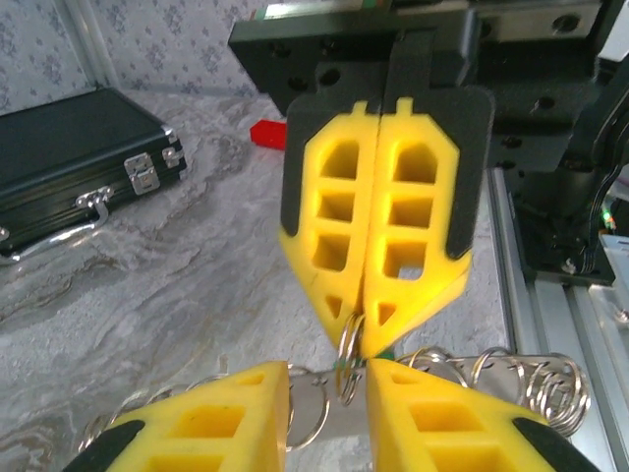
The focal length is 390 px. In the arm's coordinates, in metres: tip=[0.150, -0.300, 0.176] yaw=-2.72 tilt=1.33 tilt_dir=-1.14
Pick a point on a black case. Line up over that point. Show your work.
Black case: at (71, 147)
Going straight down, the gripper lands: below the picture
Error right in the picture ≈ -0.260 m
Error up in the picture ≈ 0.305 m
Picture right, in the arm's axes = (cos(yaw), sin(yaw)) = (cos(-2.72), sin(-2.72)) = (-0.912, -0.409)
Picture up, in the arm's axes = (-sin(yaw), cos(yaw)) = (0.409, -0.912)
Move = error right × picture right + error up × picture up = -0.260 × (-0.912, -0.409) + 0.305 × (0.409, -0.912) = (0.362, -0.172) m
Goal = tip + move = (0.150, -0.300) + (0.362, -0.172) = (0.512, -0.472) m
Length of the move = √(0.362² + (-0.172)²) = 0.401 m
Lined up before moving (within 0.02 m)? 0.401 ≥ 0.02, so no
